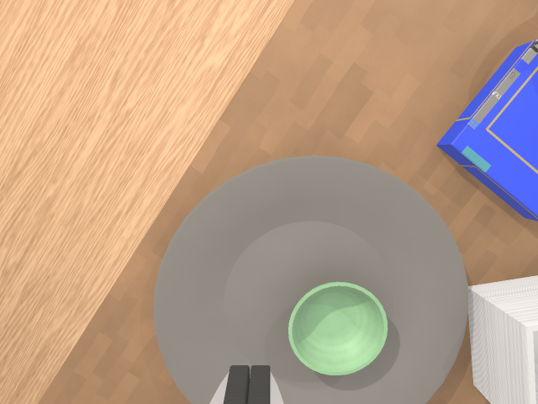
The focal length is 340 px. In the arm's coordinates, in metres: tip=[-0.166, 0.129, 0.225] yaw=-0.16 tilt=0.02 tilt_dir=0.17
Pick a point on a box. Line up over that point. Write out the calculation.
Box: pixel (503, 132)
Where the gripper would land: (256, 279)
Gap right in the image ≈ 0.188 m
Gap up in the image ≈ 0.122 m
Image right, in the arm's axes = (cos(yaw), sin(yaw)) = (cos(-0.16), sin(-0.16)) = (0.987, -0.159)
Image up, in the arm's axes = (-sin(yaw), cos(yaw)) = (0.159, 0.987)
Move = gap right * image right + gap up * image up = 0.188 * (0.987, -0.159) + 0.122 * (0.159, 0.987) = (0.205, 0.091) m
New position = tip + move = (-0.166, 0.129) + (0.205, 0.091) = (0.039, 0.220) m
Distance to move = sqrt(0.205^2 + 0.091^2) = 0.224 m
Lined up before the move (within 0.02 m)? 0.224 >= 0.02, so no
